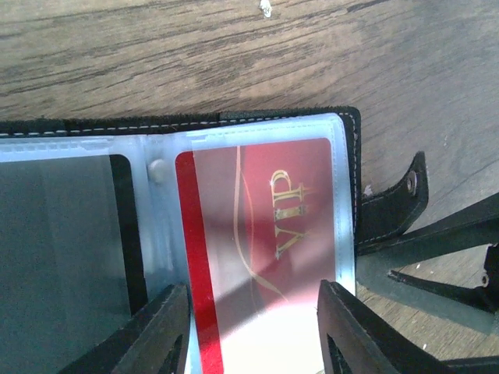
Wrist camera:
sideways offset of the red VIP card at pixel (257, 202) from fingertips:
0.1 centimetres right.
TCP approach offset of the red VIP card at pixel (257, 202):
1.4 centimetres.
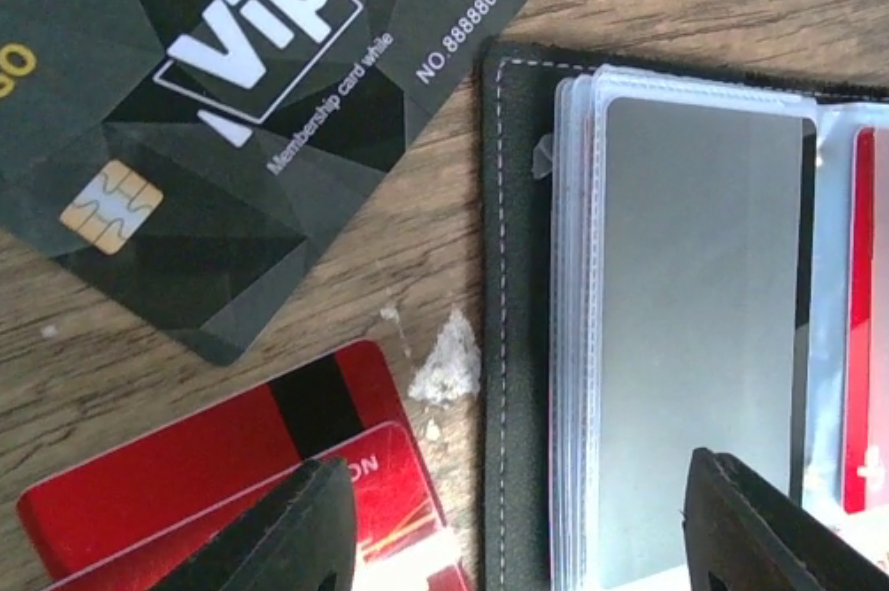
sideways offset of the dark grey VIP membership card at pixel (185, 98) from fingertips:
4.9 centimetres left.
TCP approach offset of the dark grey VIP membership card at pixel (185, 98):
2.8 centimetres.
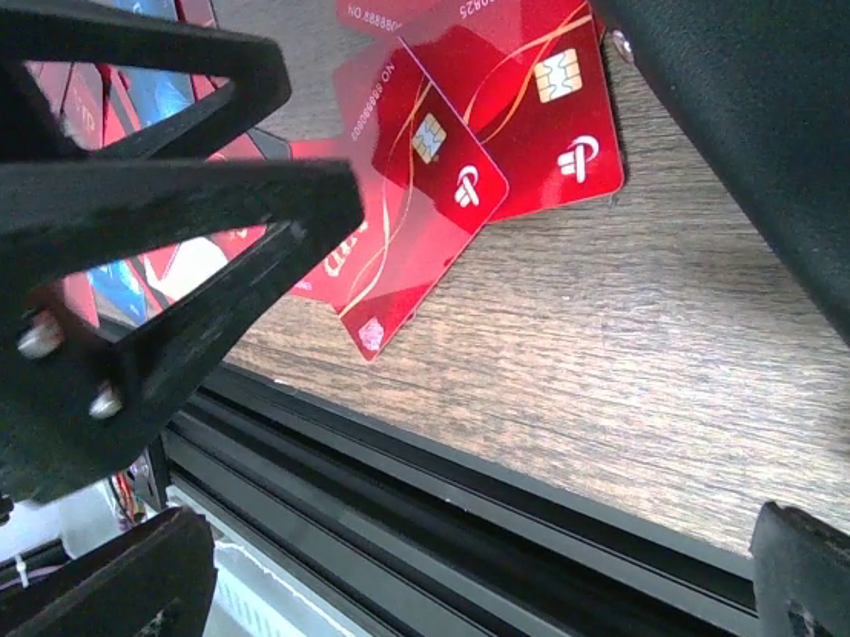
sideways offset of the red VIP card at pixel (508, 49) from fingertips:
0.5 centimetres right.
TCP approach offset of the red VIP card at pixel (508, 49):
7.6 centimetres.
